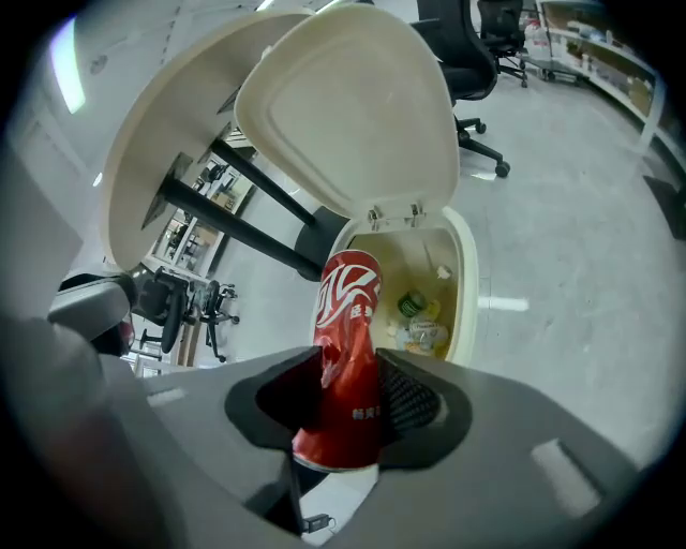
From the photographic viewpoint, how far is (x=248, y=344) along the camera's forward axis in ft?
3.598

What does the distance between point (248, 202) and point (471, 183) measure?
248.0cm

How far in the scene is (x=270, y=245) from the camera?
58.0 cm

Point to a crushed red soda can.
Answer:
(349, 355)

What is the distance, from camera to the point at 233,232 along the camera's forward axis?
461 millimetres

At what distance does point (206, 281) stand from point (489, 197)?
2956 millimetres

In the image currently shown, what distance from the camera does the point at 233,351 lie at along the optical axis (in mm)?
1149

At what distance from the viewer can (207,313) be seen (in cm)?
116.6

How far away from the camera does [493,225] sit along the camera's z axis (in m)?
0.474

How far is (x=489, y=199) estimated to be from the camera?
0.501 meters

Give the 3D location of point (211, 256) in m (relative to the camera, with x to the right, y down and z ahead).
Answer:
(-2.031, -0.225, 1.971)

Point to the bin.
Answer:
[464,287]

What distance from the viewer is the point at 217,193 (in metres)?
1.804

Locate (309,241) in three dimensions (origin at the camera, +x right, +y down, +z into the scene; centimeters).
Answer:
(-24.1, -18.1, 94.7)

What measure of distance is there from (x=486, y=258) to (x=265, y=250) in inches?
31.36
